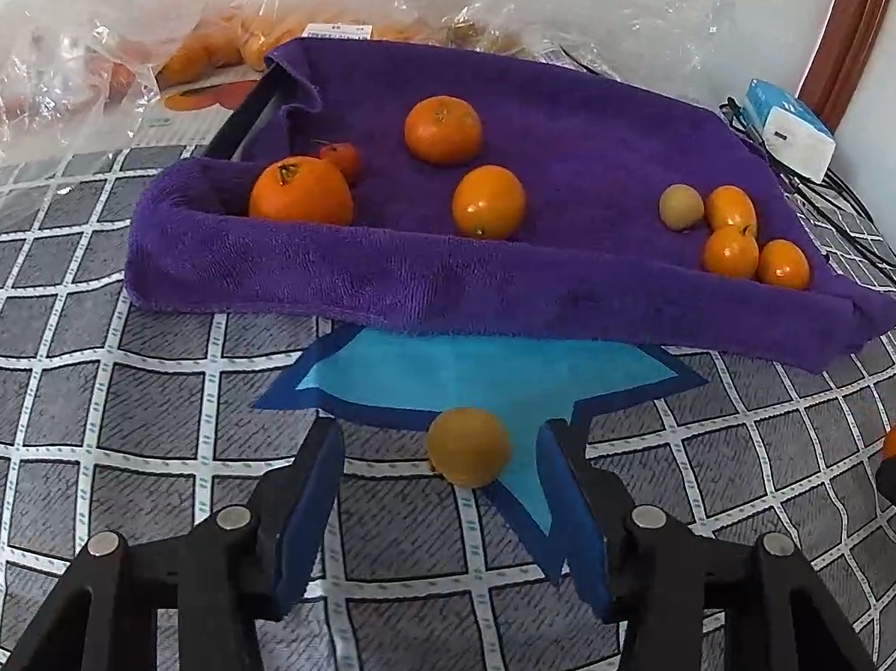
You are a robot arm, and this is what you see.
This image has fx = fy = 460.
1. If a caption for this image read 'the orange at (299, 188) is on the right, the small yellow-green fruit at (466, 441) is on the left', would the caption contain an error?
Yes.
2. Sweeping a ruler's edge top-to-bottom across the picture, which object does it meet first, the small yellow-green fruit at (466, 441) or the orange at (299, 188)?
The orange.
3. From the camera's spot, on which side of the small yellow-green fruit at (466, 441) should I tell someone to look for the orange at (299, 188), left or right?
Left.
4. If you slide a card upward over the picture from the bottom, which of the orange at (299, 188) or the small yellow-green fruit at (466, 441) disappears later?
The orange.
